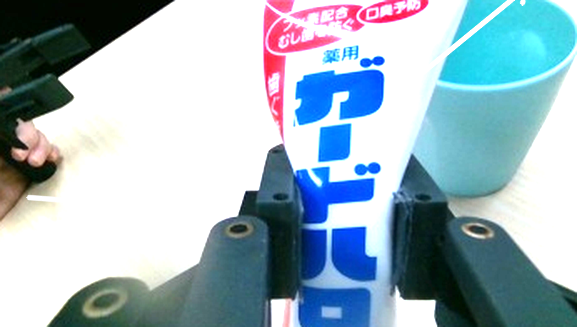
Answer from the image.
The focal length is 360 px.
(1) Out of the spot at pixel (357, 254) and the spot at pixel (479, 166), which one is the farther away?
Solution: the spot at pixel (479, 166)
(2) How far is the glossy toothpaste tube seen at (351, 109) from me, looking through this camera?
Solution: 3.0 in
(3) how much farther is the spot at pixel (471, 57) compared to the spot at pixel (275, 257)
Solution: 5.8 in
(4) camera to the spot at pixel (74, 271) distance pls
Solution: 10.9 in
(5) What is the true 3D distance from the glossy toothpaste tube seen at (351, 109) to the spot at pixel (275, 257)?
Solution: 1.4 in
